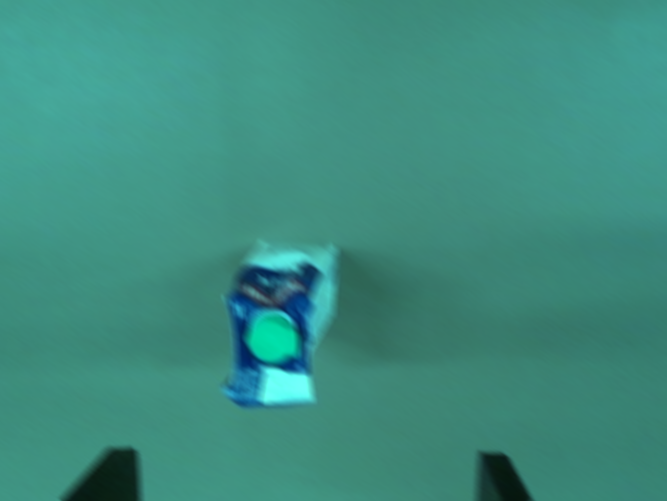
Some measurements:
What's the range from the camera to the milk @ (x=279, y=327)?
about 38.1 centimetres
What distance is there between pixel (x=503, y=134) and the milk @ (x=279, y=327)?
about 29.1 centimetres
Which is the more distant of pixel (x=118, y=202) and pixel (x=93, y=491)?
pixel (x=118, y=202)
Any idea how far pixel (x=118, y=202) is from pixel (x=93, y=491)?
about 47.9 centimetres
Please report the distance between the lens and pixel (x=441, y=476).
about 60.8 centimetres
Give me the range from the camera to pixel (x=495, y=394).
about 58.5 centimetres
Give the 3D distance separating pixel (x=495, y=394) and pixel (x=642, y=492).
about 20.0 centimetres
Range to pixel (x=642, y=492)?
about 59.9 centimetres
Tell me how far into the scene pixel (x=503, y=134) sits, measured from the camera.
about 53.0 centimetres
